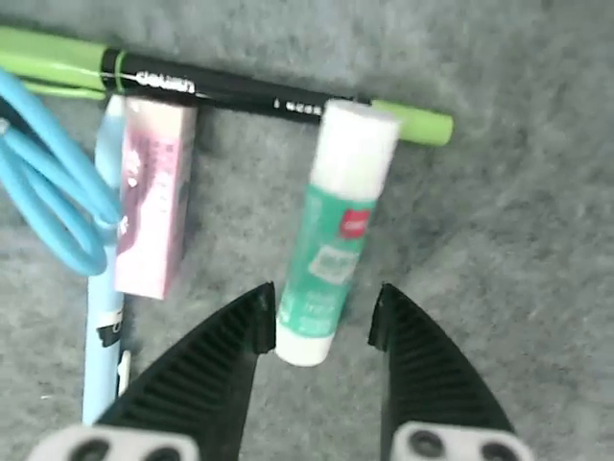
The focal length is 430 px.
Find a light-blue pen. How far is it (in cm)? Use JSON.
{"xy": [101, 356], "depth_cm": 16.6}
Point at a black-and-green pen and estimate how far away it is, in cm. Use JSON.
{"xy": [241, 91], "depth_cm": 13.2}
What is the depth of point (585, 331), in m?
0.167
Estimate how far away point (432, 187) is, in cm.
15.2
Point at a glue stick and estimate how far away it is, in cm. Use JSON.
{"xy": [336, 231], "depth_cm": 12.5}
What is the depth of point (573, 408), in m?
0.175
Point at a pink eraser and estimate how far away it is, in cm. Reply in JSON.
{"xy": [154, 197], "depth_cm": 13.8}
